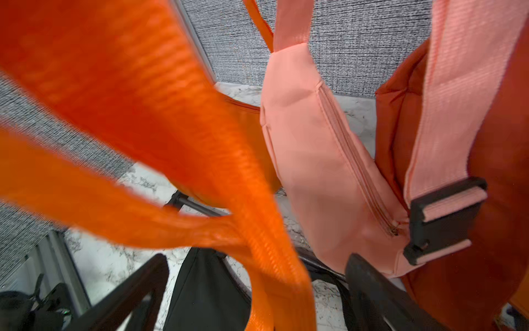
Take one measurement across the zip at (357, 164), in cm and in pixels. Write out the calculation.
Actual span ≈ 17.5 cm
Opposite edges: (320, 86), (392, 235)
Span in pixels = √((392 - 320)² + (235 - 86)²) = 165 px
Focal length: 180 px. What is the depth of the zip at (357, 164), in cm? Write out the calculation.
Distance from the camera = focal length × actual span / span in pixels = 180 × 17.5 / 165 = 19.1 cm
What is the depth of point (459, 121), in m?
0.094
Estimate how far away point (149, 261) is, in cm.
7.9
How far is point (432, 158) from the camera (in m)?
0.104
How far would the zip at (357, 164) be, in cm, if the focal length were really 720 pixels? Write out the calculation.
Distance from the camera = focal length × actual span / span in pixels = 720 × 17.5 / 165 = 76.4 cm
